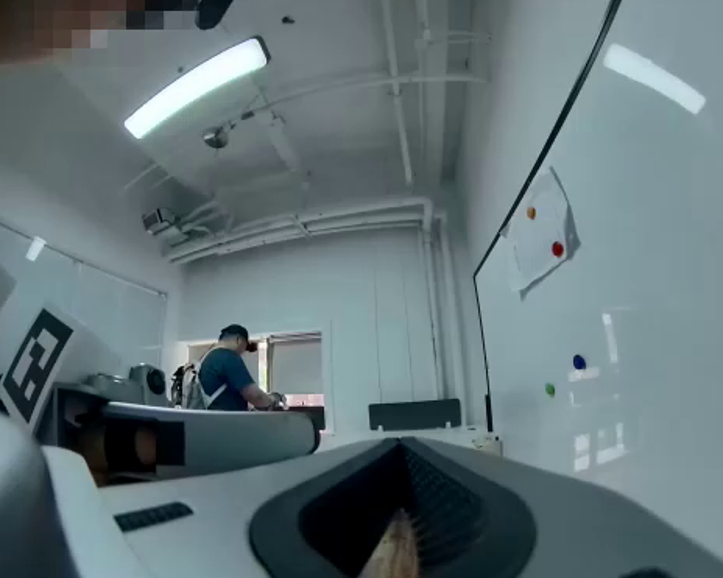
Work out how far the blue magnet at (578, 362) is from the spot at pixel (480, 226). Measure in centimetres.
164.7 centimetres
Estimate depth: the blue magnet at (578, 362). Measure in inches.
12.2 inches
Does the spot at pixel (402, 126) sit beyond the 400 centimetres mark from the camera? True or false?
False
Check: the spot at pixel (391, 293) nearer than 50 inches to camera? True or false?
False
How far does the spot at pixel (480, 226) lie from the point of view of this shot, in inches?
68.2 inches
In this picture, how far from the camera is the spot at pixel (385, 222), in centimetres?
231.8 centimetres
